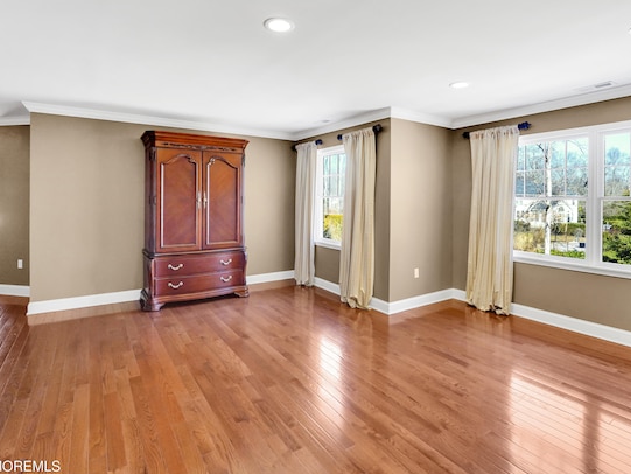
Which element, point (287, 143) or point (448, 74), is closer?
point (448, 74)

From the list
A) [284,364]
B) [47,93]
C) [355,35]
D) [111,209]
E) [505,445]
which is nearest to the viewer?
[505,445]

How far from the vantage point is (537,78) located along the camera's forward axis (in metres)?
3.20

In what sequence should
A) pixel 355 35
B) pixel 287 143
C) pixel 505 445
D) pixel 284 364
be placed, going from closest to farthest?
pixel 505 445
pixel 355 35
pixel 284 364
pixel 287 143

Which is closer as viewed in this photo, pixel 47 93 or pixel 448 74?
pixel 448 74

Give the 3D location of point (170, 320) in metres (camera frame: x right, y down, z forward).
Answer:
(-1.59, 0.92, 4.12)

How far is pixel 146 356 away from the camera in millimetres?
3159

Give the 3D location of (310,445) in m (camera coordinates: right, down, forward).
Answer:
(-0.02, 1.12, 2.01)

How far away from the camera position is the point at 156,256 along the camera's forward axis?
14.6 ft

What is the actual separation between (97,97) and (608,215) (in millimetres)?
5238

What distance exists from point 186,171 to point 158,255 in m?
1.07

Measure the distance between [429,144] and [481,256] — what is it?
1516 mm

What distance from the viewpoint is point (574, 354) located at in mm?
3247

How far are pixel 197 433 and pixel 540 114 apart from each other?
4375 mm

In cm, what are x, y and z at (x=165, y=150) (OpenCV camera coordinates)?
(-178, -103, 445)

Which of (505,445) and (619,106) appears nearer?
(505,445)

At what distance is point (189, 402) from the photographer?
2451 mm

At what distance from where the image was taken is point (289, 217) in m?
6.13

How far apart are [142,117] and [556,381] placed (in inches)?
202

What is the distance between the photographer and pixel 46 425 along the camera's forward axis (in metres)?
2.17

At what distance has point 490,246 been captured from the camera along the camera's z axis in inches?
175

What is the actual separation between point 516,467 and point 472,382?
910 millimetres

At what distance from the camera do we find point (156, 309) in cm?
446
